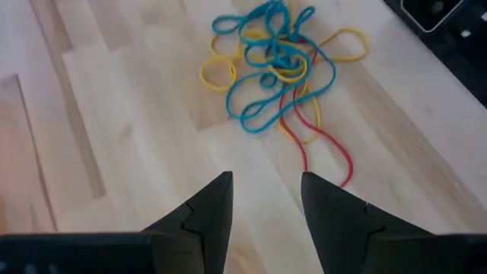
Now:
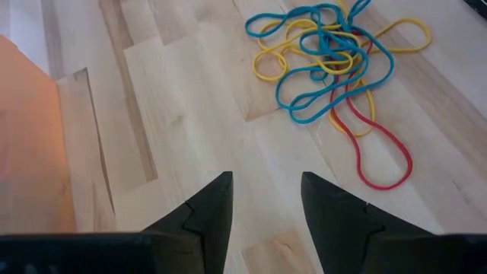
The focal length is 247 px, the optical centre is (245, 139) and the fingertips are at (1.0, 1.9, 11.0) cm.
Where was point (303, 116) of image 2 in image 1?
[255, 125]
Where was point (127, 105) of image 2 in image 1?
[68, 116]
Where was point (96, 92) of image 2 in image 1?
[31, 102]
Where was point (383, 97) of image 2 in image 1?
[327, 103]
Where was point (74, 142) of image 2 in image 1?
[7, 161]
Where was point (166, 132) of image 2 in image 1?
[113, 144]
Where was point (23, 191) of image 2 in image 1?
out of view
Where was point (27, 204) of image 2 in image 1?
out of view
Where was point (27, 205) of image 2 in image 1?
out of view
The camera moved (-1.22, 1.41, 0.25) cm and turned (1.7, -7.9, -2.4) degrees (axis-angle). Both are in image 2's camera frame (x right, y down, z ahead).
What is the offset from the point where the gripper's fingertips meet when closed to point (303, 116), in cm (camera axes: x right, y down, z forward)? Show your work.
Match in image 1: (255, 125)
Lens distortion: small
Without the rotation = (255, 125) rotated by (-1.7, 7.9, 2.4) degrees = (290, 133)
Disparity in y = 133 - 116 = 17 px
Pixels from centre = 133 - 139 = -6 px
Depth = (focal length * move down - pixels from centre * move ahead) / disparity = (247 * 1.41 - (-6) * 0.25) / 17 = (348.27 - (-1.5)) / 17 = 349.77 / 17 = 20.6 cm
Right of the camera = (x - centre x) * depth / focal length = (303 - 245) * 20.6 / 247 = 4.8 cm
Down from the camera = (y - centre y) * depth / focal length = (116 - 139) * 20.6 / 247 = -1.9 cm
From the fingertips = (right, down, depth) - fingertips = (4.8, -1.9, 20.6) - (1.0, 1.9, 11.0) = (3.8, -3.8, 9.6) cm
Between the fingers? no
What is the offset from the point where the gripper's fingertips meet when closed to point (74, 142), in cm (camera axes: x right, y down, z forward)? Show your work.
Match in image 1: (7, 161)
Lens distortion: small
Without the rotation = (7, 161) rotated by (-1.7, 7.9, 2.4) degrees = (64, 157)
Disparity in y = 157 - 142 = 15 px
Pixels from centre = 157 - 139 = 18 px
Depth = (focal length * move down - pixels from centre * move ahead) / disparity = (247 * 1.41 - 18 * 0.25) / 15 = (348.27 - 4.5) / 15 = 343.77 / 15 = 22.9 cm
Right of the camera = (x - centre x) * depth / focal length = (74 - 245) * 22.9 / 247 = -15.9 cm
Down from the camera = (y - centre y) * depth / focal length = (142 - 139) * 22.9 / 247 = 0.3 cm
From the fingertips = (right, down, depth) - fingertips = (-15.9, 0.3, 22.9) - (1.0, 1.9, 11.0) = (-16.9, -1.6, 11.9) cm
Between the fingers? no
